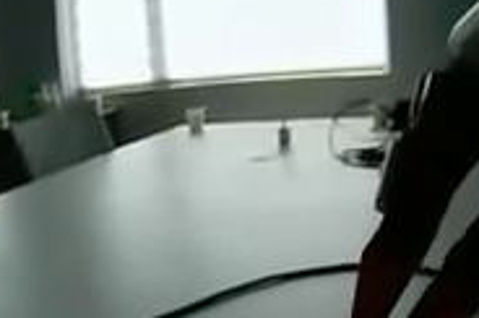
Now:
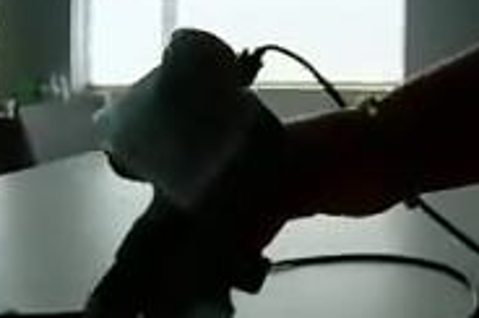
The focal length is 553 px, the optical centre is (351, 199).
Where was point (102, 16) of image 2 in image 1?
[88, 21]
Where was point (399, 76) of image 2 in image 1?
[384, 62]
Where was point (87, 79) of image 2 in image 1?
[78, 84]
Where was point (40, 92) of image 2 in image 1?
[32, 101]
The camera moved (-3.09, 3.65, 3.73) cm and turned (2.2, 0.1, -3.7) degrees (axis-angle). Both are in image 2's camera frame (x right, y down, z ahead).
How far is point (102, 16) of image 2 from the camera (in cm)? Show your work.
Same point in image 1: (88, 21)
Lens distortion: too large to triangulate
Depth by eye ≈ 270.8 cm
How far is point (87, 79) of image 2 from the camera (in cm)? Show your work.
Same point in image 1: (78, 84)
Lens distortion: too large to triangulate
Depth by eye ≈ 281.8 cm
